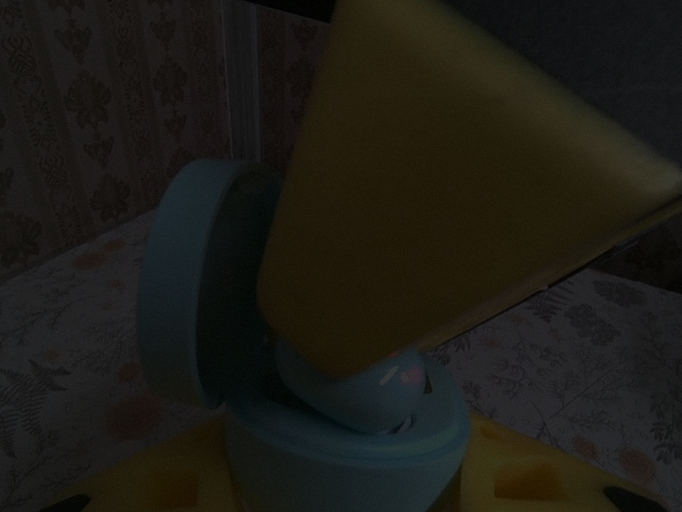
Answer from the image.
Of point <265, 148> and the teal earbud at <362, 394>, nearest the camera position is the teal earbud at <362, 394>.
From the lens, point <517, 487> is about 7cm away.
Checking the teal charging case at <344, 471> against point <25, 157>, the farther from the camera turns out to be point <25, 157>.
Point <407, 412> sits 6cm from the camera.
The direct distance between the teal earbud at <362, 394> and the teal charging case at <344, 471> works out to 1cm.
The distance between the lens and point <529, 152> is 4cm.
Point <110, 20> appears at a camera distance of 59cm.
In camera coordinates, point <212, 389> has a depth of 7cm.
